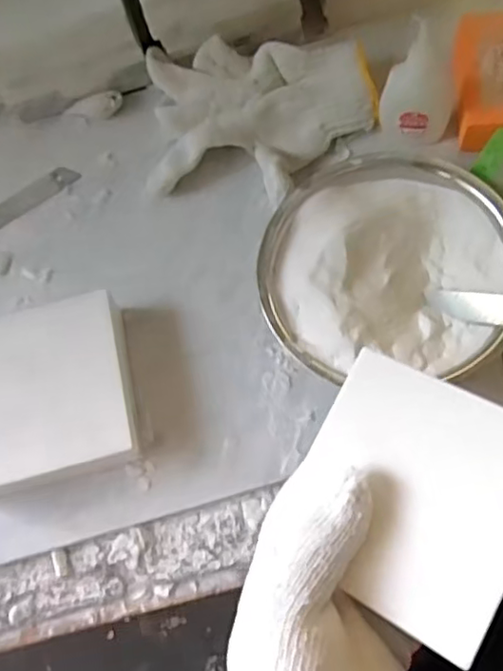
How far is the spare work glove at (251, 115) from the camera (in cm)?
42.5
